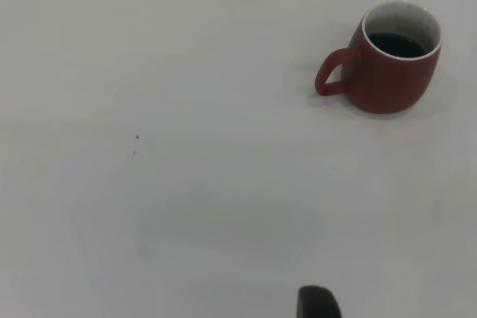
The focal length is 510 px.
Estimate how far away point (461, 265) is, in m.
0.50
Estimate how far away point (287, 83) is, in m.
0.60
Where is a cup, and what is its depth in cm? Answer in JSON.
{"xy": [390, 72], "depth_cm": 50.3}
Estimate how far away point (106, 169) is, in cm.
55.7
